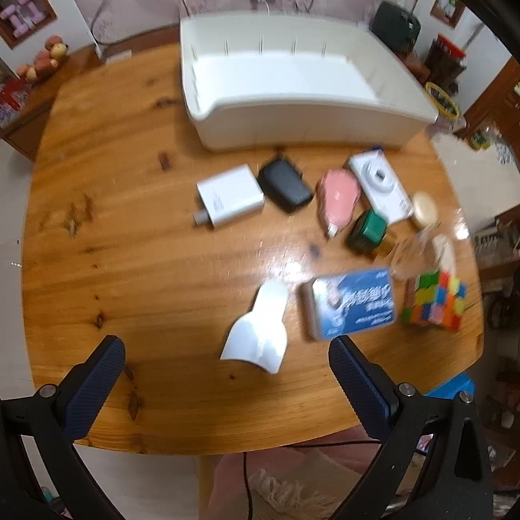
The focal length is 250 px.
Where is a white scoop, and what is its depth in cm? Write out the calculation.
Location: (256, 340)
Endpoints: (250, 362), (277, 280)
Size in the image = sqrt((277 - 250)^2 + (362 - 280)^2) = 86 px
True size ≈ 7.7 cm
Depth = focal length * true size / size in the image = 250 * 7.7 / 86 = 22.4 cm
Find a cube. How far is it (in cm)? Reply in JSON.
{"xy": [434, 299], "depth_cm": 17.0}
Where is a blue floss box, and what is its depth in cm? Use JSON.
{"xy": [349, 302], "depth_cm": 19.5}
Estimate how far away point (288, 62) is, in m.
0.286
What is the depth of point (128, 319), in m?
0.235
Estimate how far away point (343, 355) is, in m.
0.092
